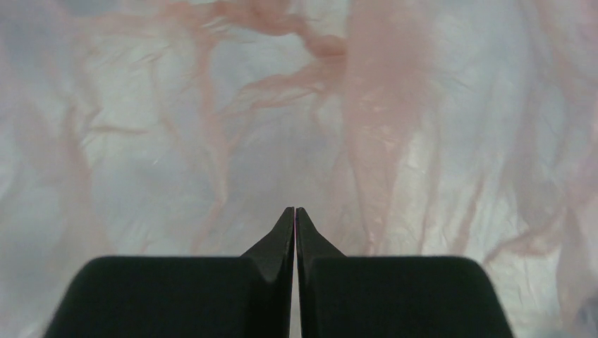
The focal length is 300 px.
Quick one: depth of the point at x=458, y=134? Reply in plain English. That's 9.0 inches.
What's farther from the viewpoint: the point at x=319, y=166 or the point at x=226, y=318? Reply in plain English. Farther: the point at x=319, y=166
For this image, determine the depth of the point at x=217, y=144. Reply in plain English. It's roughly 10.4 inches from the lens.
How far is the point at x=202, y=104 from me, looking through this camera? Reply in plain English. Depth: 11.0 inches.
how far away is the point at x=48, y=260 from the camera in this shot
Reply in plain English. Roughly 10.0 inches from the viewpoint.
